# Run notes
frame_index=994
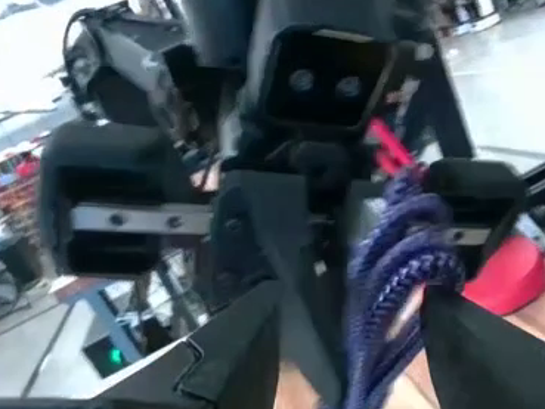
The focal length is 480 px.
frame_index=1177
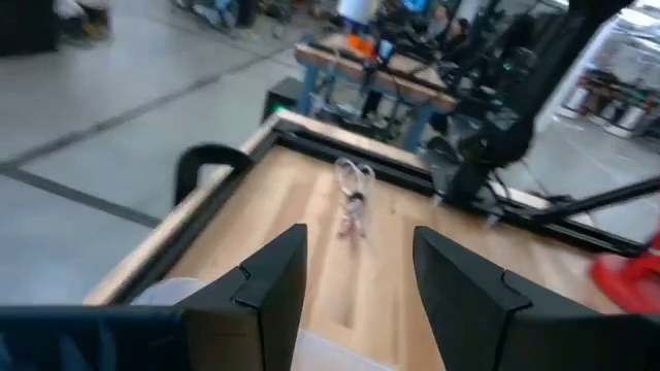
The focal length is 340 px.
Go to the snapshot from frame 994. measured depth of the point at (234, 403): 6.2 cm
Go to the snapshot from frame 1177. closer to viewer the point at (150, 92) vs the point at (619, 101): the point at (150, 92)
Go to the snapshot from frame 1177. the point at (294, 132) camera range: 64.4 cm
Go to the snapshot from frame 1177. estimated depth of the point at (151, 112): 243.8 cm
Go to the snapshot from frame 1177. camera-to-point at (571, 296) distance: 48.5 cm
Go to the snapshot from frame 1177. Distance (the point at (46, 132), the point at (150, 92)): 97.2 cm
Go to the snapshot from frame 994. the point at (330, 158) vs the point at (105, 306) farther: the point at (105, 306)
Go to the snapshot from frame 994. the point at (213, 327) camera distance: 8.2 cm
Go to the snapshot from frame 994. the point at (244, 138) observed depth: 19.1 cm
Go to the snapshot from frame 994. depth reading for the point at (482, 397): 7.3 cm
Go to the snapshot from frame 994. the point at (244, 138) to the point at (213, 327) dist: 11.9 cm
